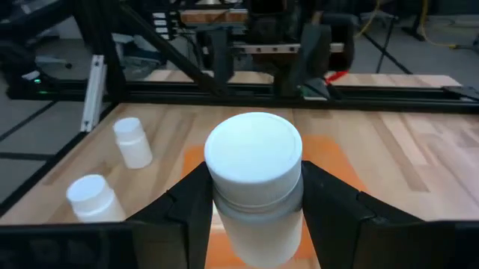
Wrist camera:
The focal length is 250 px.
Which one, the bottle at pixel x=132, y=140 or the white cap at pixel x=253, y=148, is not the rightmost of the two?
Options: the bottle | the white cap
the bottle

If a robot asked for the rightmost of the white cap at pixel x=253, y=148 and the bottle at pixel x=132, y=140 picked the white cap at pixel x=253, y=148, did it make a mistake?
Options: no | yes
no

